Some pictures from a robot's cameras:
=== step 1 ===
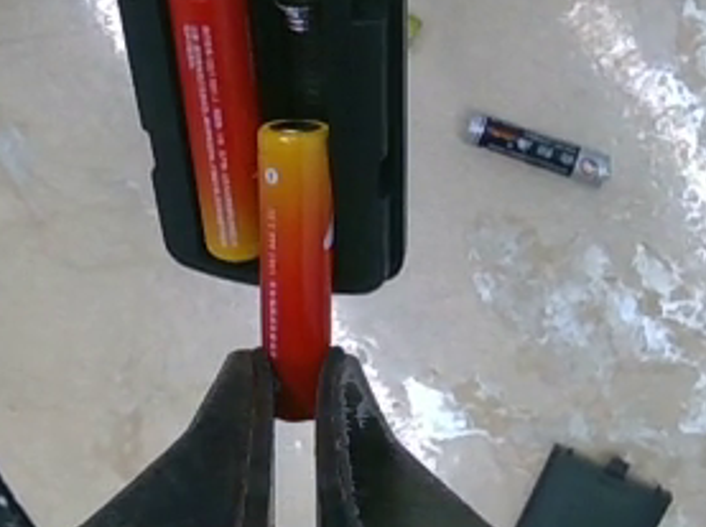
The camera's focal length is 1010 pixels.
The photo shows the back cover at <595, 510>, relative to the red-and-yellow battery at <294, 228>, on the right.
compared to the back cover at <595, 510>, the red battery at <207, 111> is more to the left in this shot.
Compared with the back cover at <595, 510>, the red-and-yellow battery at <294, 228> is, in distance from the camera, closer.
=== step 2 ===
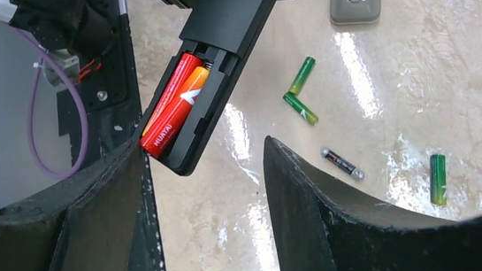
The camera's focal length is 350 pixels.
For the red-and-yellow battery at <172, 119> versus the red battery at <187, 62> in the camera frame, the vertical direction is down.
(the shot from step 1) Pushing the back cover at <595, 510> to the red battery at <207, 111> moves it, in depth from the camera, closer
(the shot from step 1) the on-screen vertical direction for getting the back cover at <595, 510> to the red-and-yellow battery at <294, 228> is up
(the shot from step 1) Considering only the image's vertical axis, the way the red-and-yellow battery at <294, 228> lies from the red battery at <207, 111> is down.
